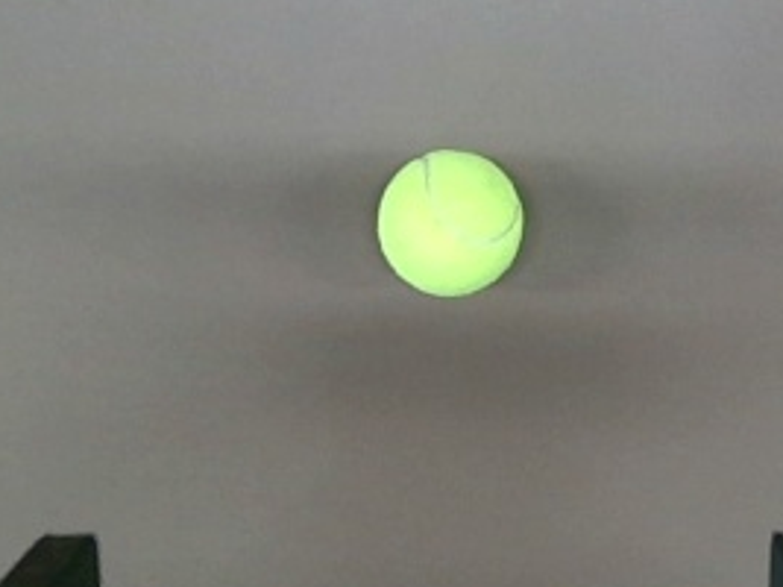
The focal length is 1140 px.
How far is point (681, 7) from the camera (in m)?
0.532
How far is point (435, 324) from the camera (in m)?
0.558
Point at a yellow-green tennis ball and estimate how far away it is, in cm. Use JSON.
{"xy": [453, 203], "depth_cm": 46.3}
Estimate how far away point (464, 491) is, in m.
0.572
